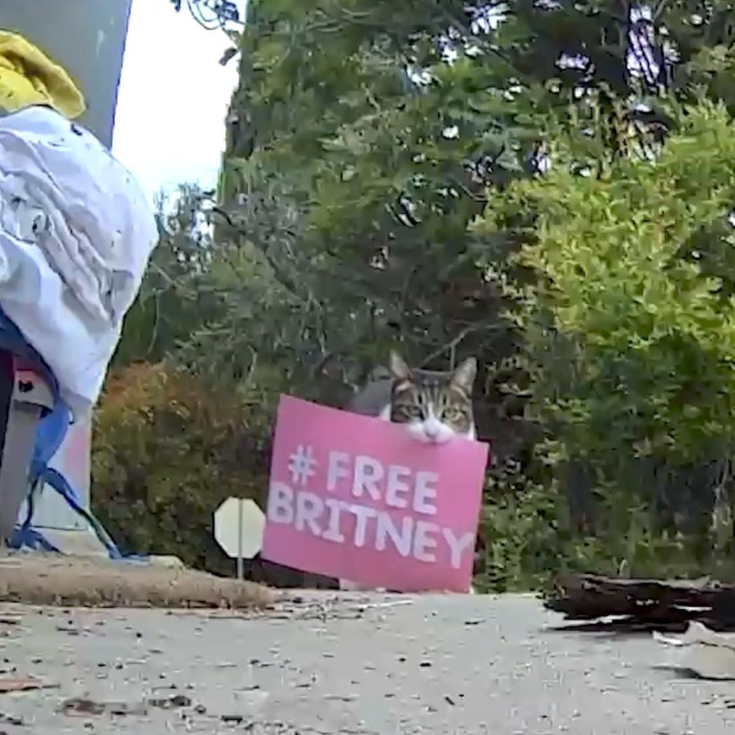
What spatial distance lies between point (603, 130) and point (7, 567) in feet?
10.7

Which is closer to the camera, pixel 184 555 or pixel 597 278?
pixel 597 278

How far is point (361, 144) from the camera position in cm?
450

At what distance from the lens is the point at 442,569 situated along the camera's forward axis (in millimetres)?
3093

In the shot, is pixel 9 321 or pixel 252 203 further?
pixel 252 203

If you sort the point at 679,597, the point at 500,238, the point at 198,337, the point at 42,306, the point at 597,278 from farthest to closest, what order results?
the point at 198,337 → the point at 500,238 → the point at 597,278 → the point at 42,306 → the point at 679,597

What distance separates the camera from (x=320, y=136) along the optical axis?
4901mm

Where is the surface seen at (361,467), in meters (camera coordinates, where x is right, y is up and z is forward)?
(-0.01, -0.23, 3.28)

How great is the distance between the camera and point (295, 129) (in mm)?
5025

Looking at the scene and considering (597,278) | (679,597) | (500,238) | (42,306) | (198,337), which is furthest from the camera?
(198,337)

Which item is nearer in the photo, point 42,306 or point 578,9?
point 42,306

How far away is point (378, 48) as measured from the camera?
478 cm

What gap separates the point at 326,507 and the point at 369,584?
0.76ft

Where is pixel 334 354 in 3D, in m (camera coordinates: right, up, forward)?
(-0.11, 0.05, 4.84)

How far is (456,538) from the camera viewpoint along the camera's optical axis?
10.3 ft

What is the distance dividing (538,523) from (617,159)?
1086 millimetres

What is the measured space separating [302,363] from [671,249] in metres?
1.60

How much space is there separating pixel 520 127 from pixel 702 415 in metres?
1.18

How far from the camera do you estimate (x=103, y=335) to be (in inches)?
65.2

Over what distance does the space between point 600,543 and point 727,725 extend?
3.38 m

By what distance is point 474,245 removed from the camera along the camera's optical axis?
14.6 feet

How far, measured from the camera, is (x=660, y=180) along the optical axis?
3746mm

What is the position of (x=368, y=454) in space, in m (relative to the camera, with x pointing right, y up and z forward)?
(0.00, -0.20, 3.28)
